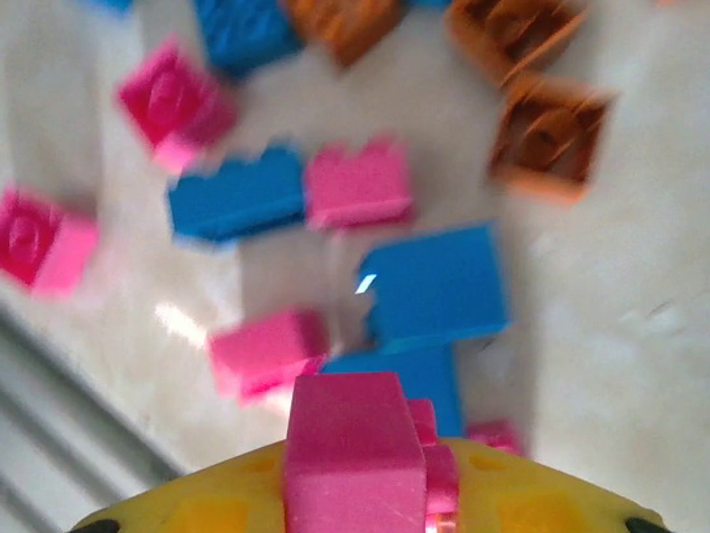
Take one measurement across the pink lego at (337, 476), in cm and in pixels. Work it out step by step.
Real size ≈ 1.8 cm
Endpoints: (283, 476), (426, 476)
Size in the image = 426 − 283 = 143 px
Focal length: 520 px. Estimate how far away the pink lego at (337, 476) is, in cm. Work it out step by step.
Distance from the camera = focal length × real size / size in the image = 520 × 1.8 / 143 = 6.5 cm
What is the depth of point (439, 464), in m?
0.077
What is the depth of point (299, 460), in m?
0.066
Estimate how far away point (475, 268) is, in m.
0.152
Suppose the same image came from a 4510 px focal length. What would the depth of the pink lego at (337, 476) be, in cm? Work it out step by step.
Distance from the camera = focal length × real size / size in the image = 4510 × 1.8 / 143 = 56.8 cm
